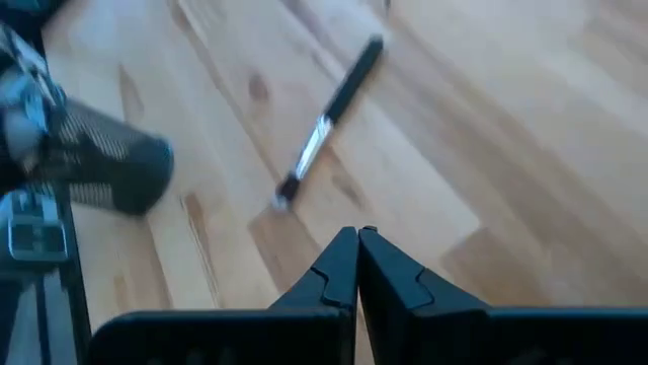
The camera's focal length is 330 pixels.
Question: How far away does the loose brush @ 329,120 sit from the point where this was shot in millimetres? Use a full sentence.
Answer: Looking through the camera, the loose brush @ 329,120 is about 237 mm away.

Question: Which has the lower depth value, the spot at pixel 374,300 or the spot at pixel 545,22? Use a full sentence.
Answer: Of the spot at pixel 374,300 and the spot at pixel 545,22, the lower depth value goes to the spot at pixel 374,300.

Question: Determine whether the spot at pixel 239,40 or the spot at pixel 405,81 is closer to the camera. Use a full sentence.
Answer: Comparing the spot at pixel 239,40 with the spot at pixel 405,81, the nearer to the camera is the spot at pixel 405,81.

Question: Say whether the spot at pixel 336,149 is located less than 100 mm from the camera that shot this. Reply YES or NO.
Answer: NO

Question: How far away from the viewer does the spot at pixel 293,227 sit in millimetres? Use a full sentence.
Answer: Looking through the camera, the spot at pixel 293,227 is about 234 mm away.

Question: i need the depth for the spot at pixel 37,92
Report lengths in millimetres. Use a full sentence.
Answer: From the viewpoint of this photo, the spot at pixel 37,92 is 219 mm away.

